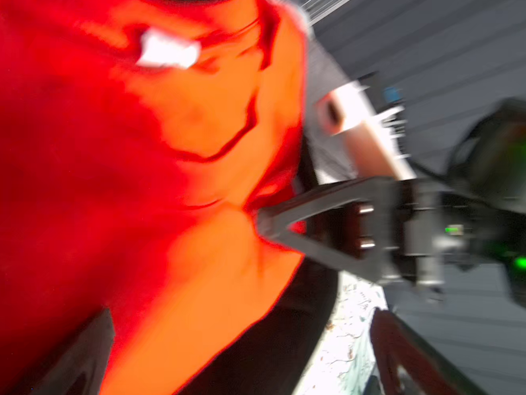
The red garment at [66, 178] is on the left or the right of the end effector? Answer in a sentence.
Pretty sure it's left.

How much more forward travel do the fingers need to be level with the red garment? (in cm) Round it. Tell me briefly.
Looks like 3 centimetres.

To aim straight at the red garment, how far up or down in the gripper's own frame should the gripper travel? (in cm) Round it. Tell me briefly.
Should be 4 centimetres up.

